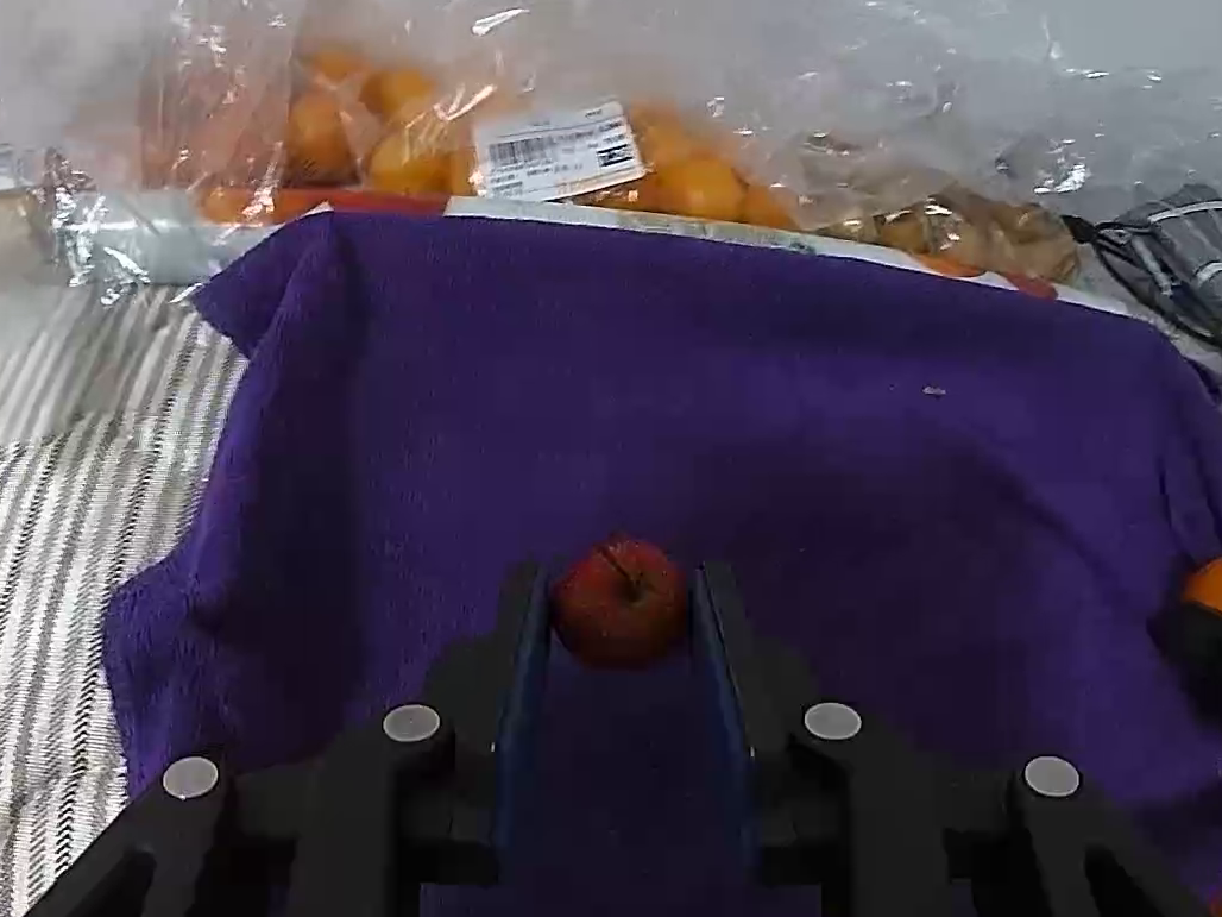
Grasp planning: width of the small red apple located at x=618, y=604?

around 22 mm

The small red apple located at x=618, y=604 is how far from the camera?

around 113 mm

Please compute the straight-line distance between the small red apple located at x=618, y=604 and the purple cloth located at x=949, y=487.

around 140 mm

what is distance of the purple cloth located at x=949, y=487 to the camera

around 209 mm

